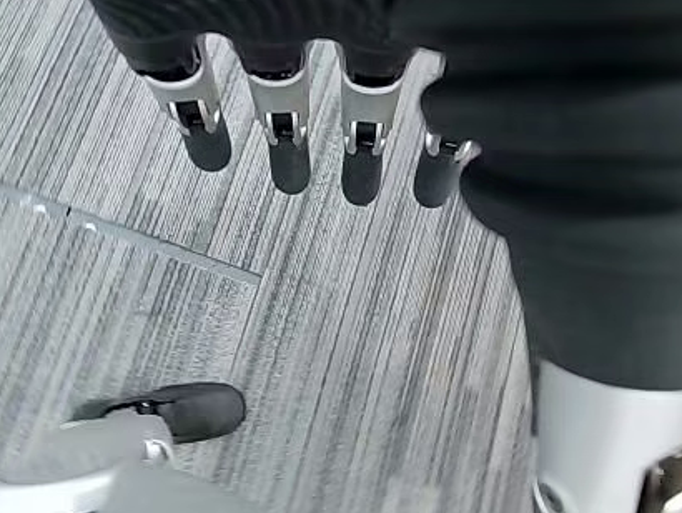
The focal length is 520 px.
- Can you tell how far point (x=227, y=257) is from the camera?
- 60.6 cm
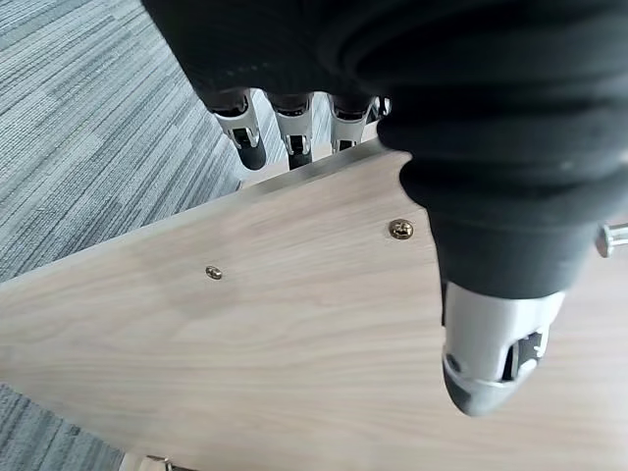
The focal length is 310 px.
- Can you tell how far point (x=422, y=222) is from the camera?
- 12.3 cm
